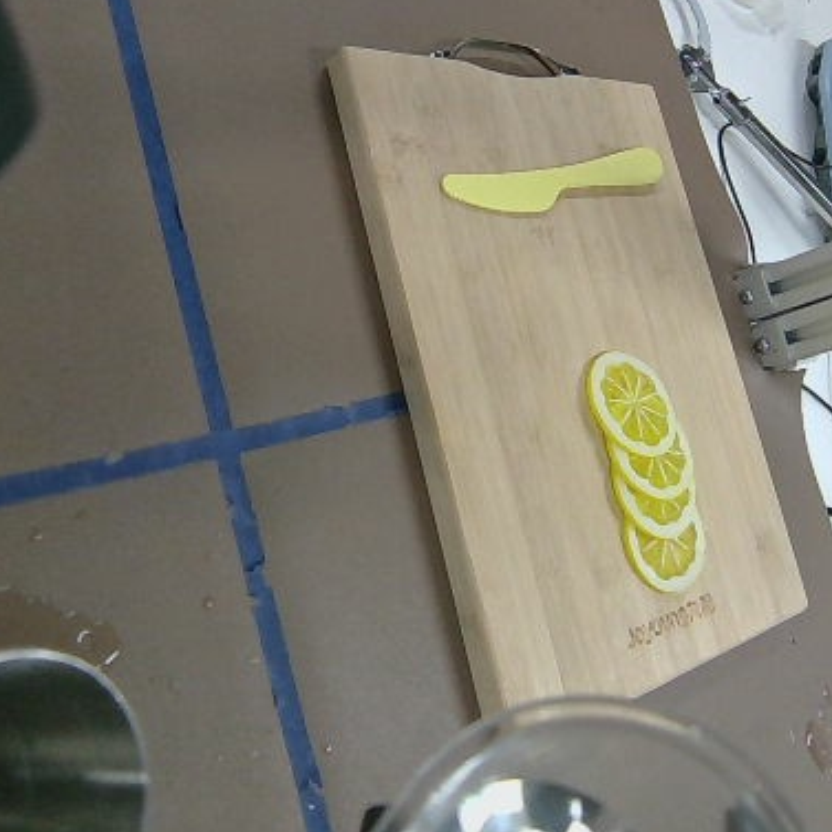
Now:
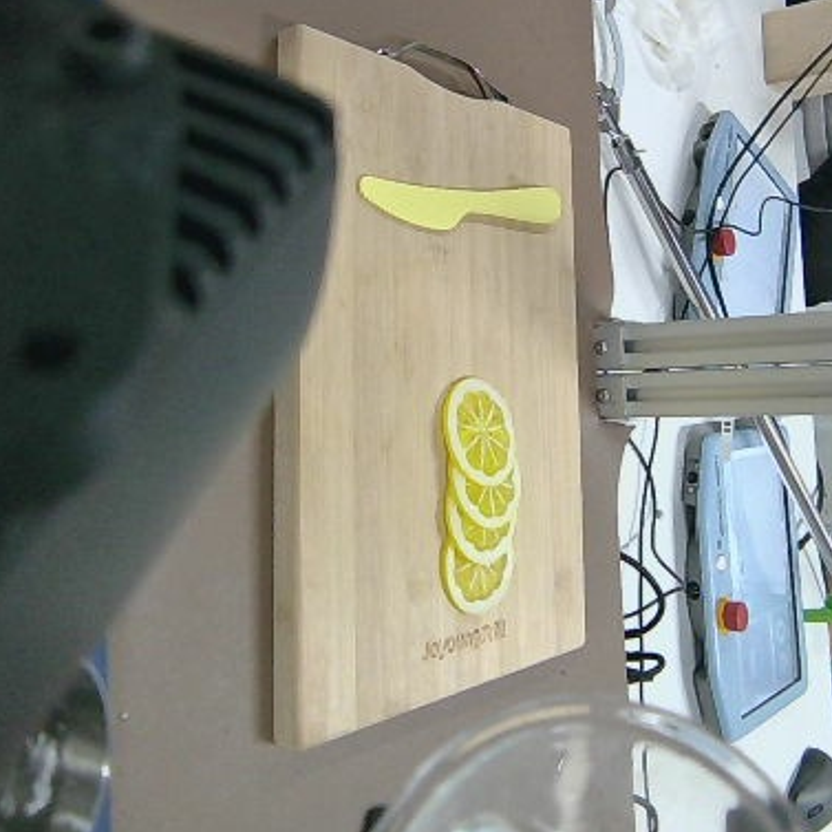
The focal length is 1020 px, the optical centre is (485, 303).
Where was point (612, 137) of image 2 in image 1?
[712, 95]
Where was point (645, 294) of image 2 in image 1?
[792, 244]
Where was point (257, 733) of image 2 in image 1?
hidden
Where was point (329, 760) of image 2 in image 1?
hidden
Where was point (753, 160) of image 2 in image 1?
out of view
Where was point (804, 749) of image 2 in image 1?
out of view
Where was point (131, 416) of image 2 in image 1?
on the gripper
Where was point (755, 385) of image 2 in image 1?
out of view
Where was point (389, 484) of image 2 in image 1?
[547, 473]
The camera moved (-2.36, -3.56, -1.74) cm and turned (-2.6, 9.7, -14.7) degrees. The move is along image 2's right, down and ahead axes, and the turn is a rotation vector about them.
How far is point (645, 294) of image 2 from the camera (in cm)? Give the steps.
In image 1: (792, 244)
Lens distortion: small
Corrected for the turn = (792, 244) rotated by (2.6, -9.7, 14.7) degrees = (624, 256)
Parallax in y = 256 − 294 = -38 px
Pixels from centre = 256 − 303 = -47 px
Depth = (focal length × move down − pixels from centre × move ahead) / parallax = (1020 × (-3.56) − (-47) × (-1.74)) / (-38) = (-3631.2 − 81.78) / (-38) = -3712.98 / (-38) = 97.7 cm
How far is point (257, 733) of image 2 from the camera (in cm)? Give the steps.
In image 1: hidden, so can't triangulate
Estimated depth ≈ 44.7 cm
